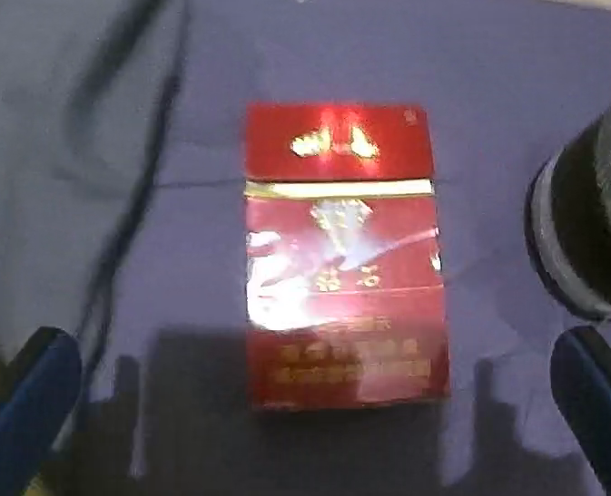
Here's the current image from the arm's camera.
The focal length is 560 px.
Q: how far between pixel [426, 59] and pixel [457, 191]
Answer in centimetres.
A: Approx. 5.4 cm
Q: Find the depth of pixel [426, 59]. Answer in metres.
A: Approx. 0.197 m
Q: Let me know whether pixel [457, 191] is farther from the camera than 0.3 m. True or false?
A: False
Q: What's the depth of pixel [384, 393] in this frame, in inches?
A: Approx. 5.8 in
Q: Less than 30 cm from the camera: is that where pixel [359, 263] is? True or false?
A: True
